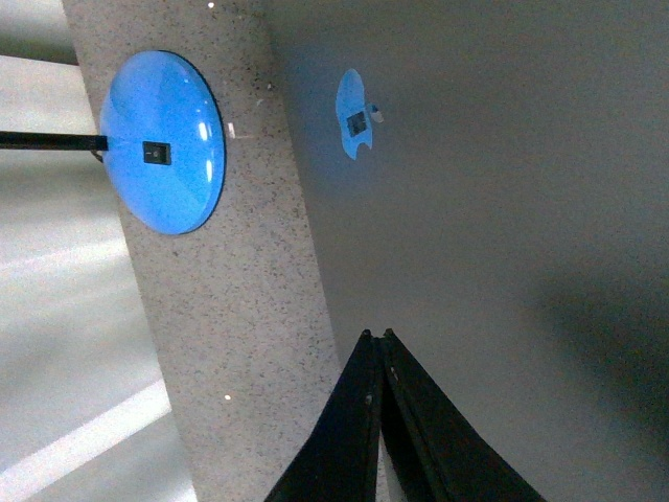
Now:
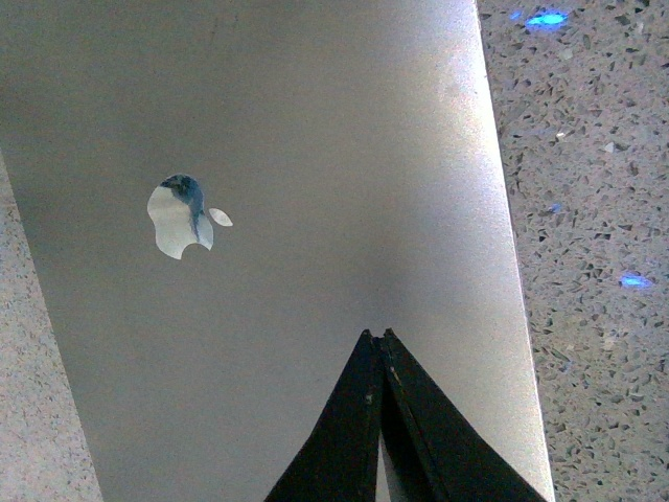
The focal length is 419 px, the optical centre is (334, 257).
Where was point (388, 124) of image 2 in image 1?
out of view
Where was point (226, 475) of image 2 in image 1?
[470, 335]
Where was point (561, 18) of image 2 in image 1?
out of view
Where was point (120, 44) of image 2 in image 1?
out of view
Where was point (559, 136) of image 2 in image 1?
out of view
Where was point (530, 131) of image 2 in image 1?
out of view
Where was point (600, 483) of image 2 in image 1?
out of view
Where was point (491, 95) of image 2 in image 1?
out of view
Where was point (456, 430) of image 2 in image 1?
on the gripper
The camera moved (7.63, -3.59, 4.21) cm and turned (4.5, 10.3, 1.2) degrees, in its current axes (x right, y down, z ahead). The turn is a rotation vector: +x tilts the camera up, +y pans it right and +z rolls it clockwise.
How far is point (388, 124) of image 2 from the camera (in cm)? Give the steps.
Same point in image 1: out of view, so can't triangulate
Depth ≈ 11.4 cm
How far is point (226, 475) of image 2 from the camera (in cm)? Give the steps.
Same point in image 1: (470, 335)
Lens distortion: small
Without the rotation = (470, 335) rotated by (-4.5, -10.3, -1.2) degrees = (394, 364)
Parallax in x = 394 - 226 = 168 px
Pixels from centre = 394 - 334 = 60 px
Depth = (focal length * move right - pixels from centre * move ahead) / parallax = (419 * 7.63 - 60 * 4.21) / 168 = (3196.97 - 252.6) / 168 = 2944.37 / 168 = 17.5 cm
